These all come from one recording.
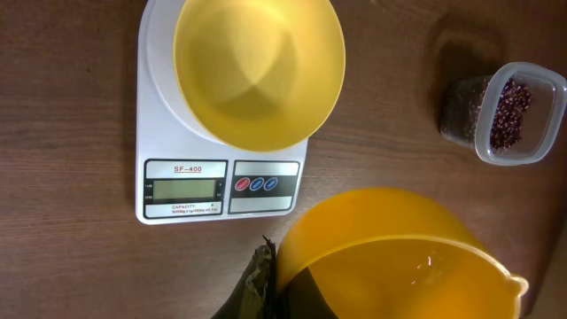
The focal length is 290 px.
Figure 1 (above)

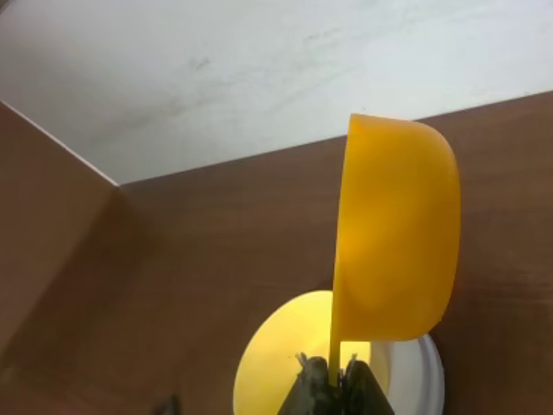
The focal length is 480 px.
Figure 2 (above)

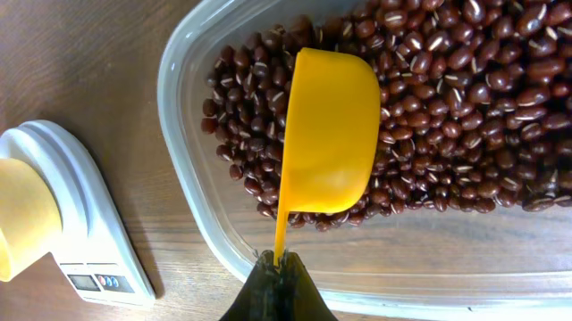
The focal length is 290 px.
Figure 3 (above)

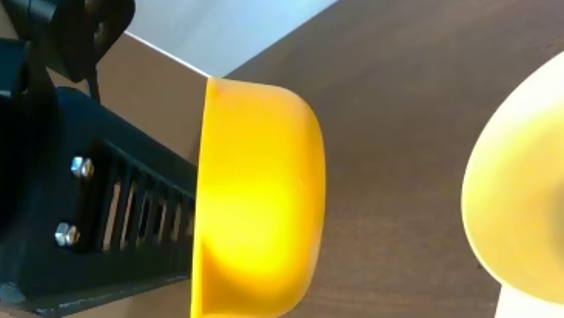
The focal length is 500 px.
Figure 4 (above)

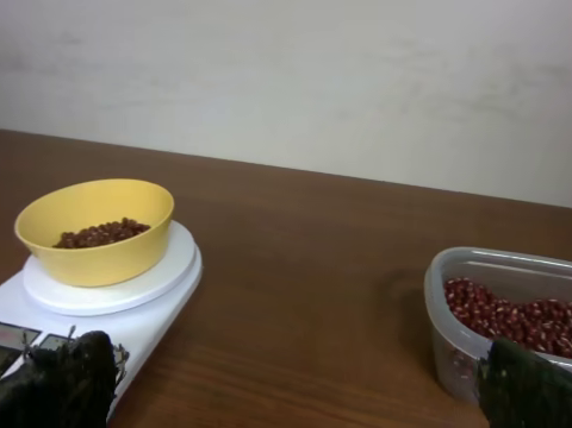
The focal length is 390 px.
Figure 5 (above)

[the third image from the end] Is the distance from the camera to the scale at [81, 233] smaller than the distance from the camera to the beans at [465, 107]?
No
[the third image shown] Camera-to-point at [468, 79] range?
The point at [468, 79] sits about 9.8 centimeters away.
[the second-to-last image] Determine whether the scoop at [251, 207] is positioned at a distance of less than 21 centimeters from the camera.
Yes
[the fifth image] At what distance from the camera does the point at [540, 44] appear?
Close to 47.4 centimeters.
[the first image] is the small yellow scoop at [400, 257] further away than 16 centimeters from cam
No
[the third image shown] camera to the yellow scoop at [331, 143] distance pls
Approximately 9.6 centimeters.
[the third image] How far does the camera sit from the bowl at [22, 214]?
Approximately 24.5 centimeters.
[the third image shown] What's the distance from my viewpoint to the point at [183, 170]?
Roughly 12.3 centimeters from the viewpoint.
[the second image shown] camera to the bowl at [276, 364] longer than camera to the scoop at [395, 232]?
Yes
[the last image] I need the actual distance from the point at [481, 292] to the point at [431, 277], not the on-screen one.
Around 6.3 centimeters.
